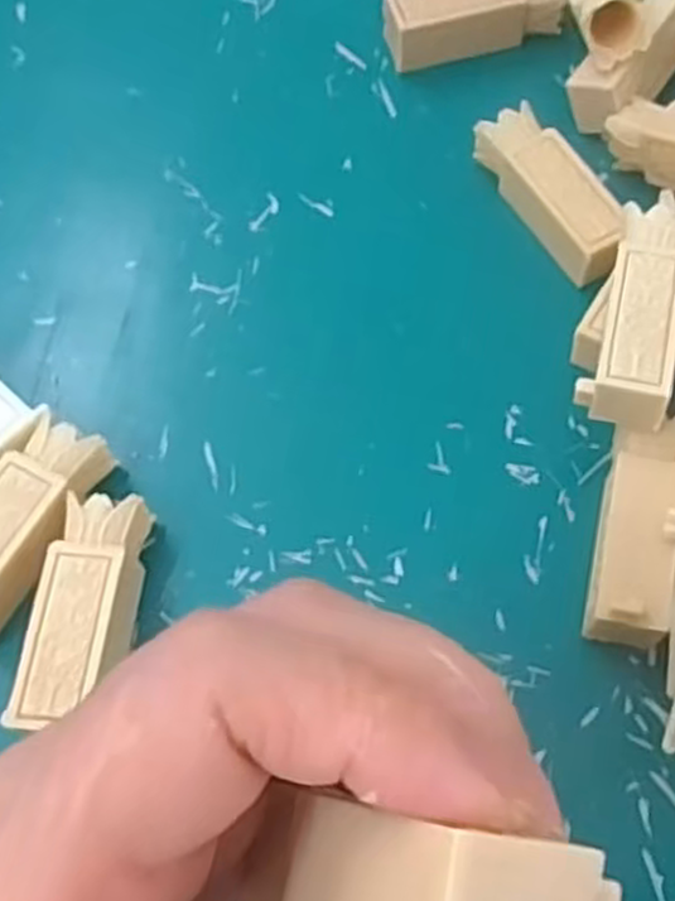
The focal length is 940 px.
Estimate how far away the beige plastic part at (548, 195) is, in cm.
30.0
